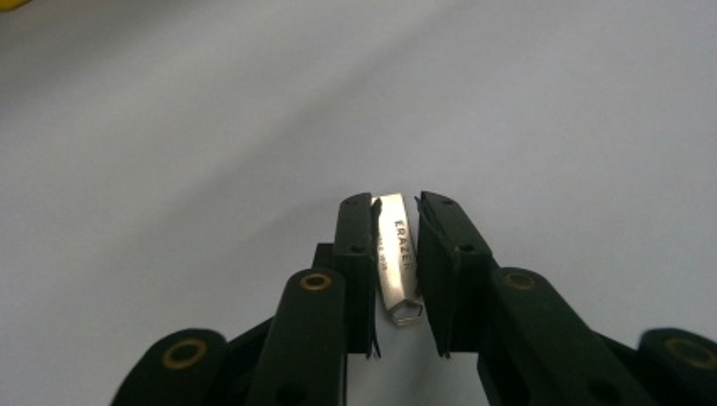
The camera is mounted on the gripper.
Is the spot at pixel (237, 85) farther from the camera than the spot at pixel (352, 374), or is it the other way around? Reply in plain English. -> Between the spot at pixel (237, 85) and the spot at pixel (352, 374), the object deeper in the scene is the spot at pixel (237, 85).
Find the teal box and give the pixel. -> I don't see a teal box.
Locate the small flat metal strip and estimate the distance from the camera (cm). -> (398, 254), 9.4 cm
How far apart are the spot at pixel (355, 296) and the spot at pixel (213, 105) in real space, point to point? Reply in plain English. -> A straight line from the spot at pixel (355, 296) to the spot at pixel (213, 105) would be 9.2 cm long.
